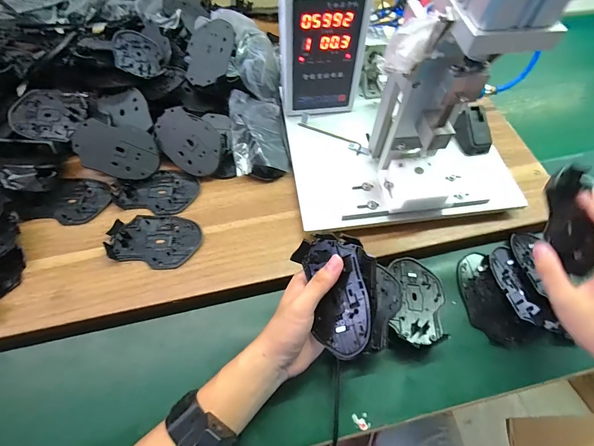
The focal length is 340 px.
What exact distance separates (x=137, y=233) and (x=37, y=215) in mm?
133

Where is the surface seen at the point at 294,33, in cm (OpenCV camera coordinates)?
(-0.3, -23.8, 42.0)

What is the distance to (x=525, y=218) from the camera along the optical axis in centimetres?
46.4

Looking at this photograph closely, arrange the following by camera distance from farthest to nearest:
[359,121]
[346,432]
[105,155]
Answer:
[359,121], [105,155], [346,432]

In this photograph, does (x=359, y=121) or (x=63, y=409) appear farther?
(x=359, y=121)

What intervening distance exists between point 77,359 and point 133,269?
4.67 inches

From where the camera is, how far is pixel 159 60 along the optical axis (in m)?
0.578

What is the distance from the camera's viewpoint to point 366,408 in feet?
1.229

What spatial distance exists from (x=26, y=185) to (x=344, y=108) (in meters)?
0.457

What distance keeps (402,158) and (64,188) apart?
0.461 meters

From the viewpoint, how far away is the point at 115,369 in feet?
1.308

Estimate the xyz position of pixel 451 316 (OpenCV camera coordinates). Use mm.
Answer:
(197, 119, 427)

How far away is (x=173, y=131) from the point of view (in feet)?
1.583

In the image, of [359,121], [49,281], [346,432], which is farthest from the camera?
[359,121]

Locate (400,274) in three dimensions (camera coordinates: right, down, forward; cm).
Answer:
(13.4, 6.7, 43.6)

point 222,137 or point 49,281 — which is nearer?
point 49,281

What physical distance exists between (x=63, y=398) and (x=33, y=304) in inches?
4.42

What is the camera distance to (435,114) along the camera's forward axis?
355mm

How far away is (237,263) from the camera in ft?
1.408

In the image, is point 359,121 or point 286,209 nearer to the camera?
point 286,209

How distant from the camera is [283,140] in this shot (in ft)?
1.653

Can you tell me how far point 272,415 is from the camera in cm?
37.5

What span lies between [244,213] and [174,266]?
115 mm
